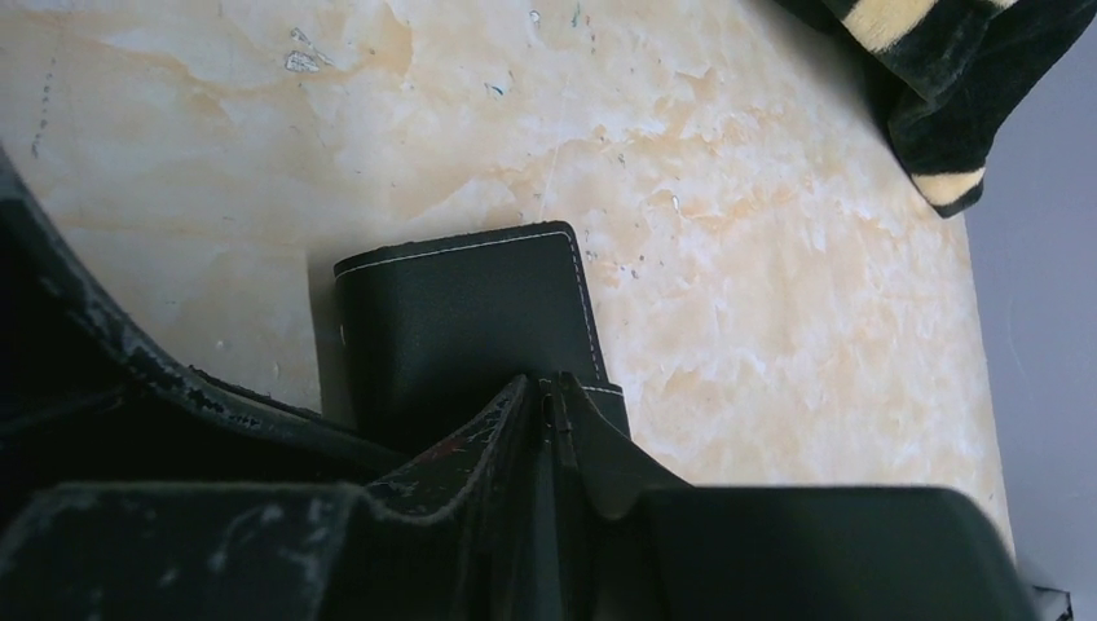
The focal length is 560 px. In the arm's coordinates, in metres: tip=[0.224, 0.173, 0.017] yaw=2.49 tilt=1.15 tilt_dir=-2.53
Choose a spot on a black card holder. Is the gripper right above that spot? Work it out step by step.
Black card holder: at (462, 307)
Going straight down, the gripper lands at: (534, 390)
Gap right in the picture ≈ -0.021 m
Gap up in the picture ≈ 0.021 m
Picture right, in the arm's axes = (cos(yaw), sin(yaw)) = (cos(2.49), sin(2.49)) = (-0.795, 0.606)
Picture up, in the arm's axes = (-sin(yaw), cos(yaw)) = (-0.606, -0.795)
Move = gap right * picture right + gap up * picture up = -0.021 * (-0.795, 0.606) + 0.021 * (-0.606, -0.795) = (0.004, -0.029) m
New position = tip + move = (0.224, 0.173) + (0.004, -0.029) = (0.228, 0.144) m
Distance to move = sqrt(0.004^2 + (-0.029)^2) = 0.029 m
Lined up (within 0.02 m)? 0.029 >= 0.02, so no
